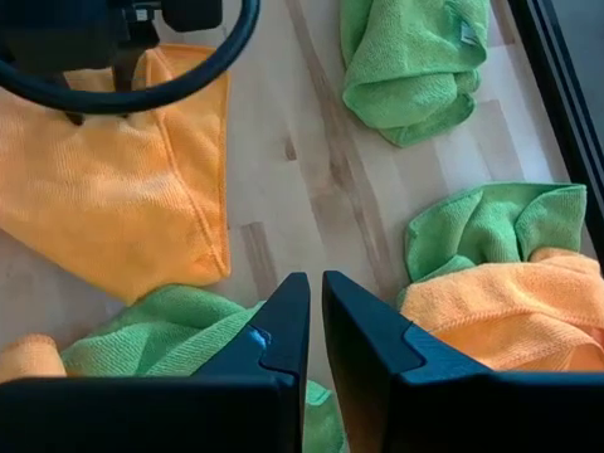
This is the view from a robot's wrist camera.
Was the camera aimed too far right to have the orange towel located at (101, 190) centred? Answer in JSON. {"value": "yes"}
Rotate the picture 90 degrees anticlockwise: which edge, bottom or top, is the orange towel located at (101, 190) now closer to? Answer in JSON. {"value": "bottom"}
